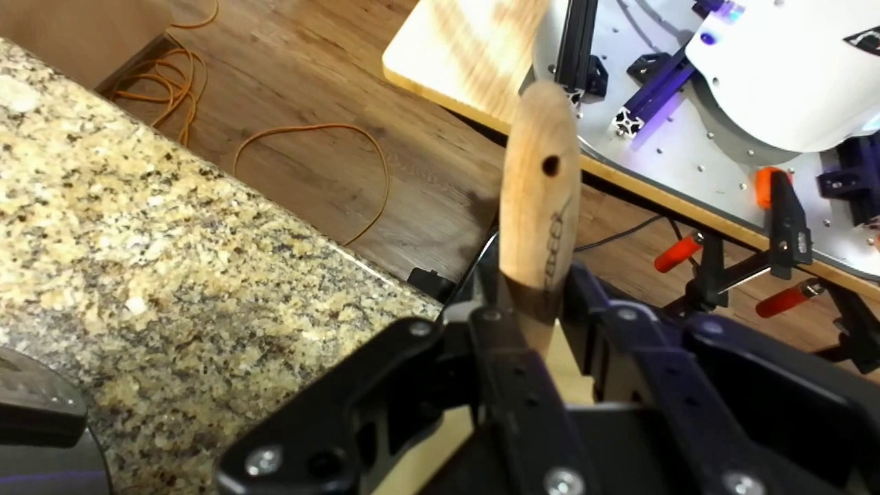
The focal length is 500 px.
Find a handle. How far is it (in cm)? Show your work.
Location: (539, 208)
Edge pixels: (499, 214), (576, 221)
Apparent size = √((576 - 499)² + (221 - 214)²) = 77 px
Physical size ≈ 2.3 cm
Distance from the camera = focal length × physical size / apparent size = 500 × 2.3 / 77 = 14.9 cm
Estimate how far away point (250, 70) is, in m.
1.53
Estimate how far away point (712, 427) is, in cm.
8.0
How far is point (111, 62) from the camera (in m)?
1.36
